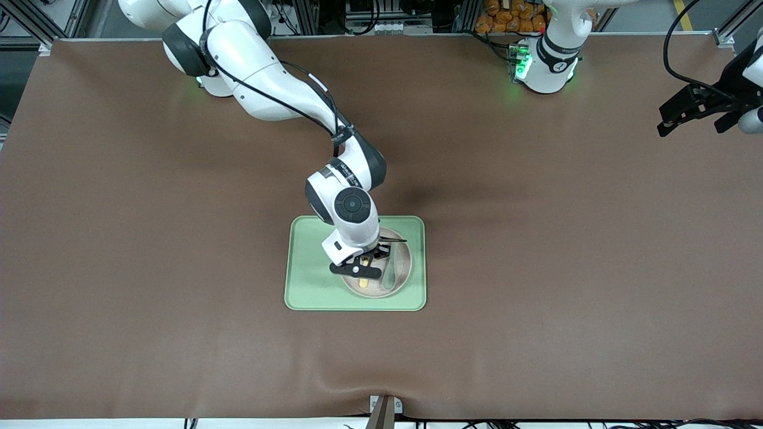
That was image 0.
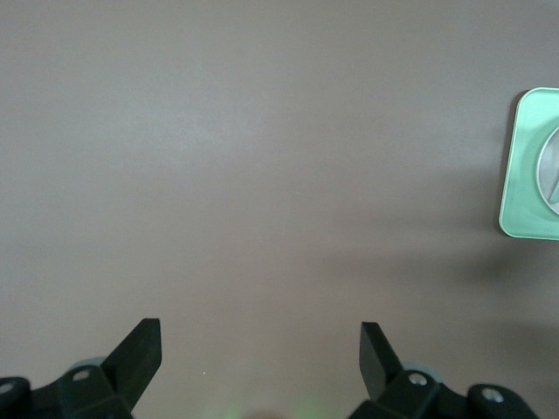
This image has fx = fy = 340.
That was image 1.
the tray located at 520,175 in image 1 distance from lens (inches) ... 23.9
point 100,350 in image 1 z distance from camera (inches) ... 26.5
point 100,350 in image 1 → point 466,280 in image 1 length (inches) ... 28.7
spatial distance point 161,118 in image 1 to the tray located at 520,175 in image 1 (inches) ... 26.0
